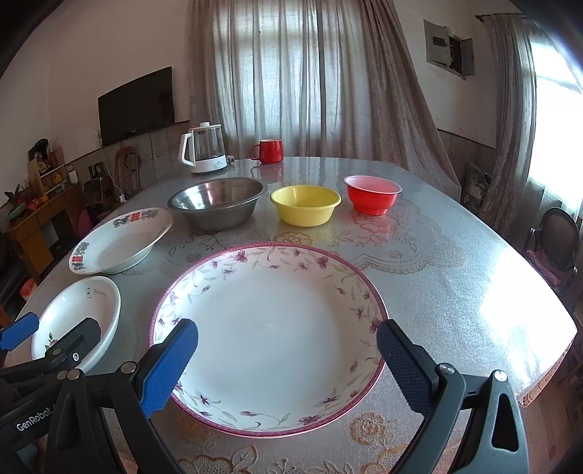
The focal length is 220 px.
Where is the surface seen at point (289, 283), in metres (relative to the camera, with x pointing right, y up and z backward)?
(0.005, -0.030, -0.240)

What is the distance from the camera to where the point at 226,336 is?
0.606 feet

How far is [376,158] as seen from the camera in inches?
64.11

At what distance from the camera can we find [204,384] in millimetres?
142

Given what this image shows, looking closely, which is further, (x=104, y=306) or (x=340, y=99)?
(x=340, y=99)

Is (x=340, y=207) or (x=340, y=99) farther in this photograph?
(x=340, y=99)

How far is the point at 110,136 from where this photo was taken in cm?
157.7

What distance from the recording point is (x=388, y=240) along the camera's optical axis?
12.68 inches

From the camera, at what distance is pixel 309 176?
0.603m

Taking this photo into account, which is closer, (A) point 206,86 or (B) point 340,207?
(B) point 340,207

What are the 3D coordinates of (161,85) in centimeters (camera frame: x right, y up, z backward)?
(-114.6, 157.9, -139.6)

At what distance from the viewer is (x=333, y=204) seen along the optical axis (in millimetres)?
326

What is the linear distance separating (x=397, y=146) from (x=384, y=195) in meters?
1.551

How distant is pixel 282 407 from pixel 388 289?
17.2cm

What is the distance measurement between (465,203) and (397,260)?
2.442 m

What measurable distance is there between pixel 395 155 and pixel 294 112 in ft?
2.933

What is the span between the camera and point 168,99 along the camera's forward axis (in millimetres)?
1489

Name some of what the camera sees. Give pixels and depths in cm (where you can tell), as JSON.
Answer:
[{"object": "purple-flowered plate", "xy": [270, 328], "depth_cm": 19.3}, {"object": "red-and-blue patterned plate", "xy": [120, 241], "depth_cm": 32.2}, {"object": "steel bowl", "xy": [219, 201]}, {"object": "chair", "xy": [554, 241]}, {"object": "yellow bowl", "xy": [305, 204]}, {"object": "red bowl", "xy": [372, 193], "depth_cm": 35.4}]
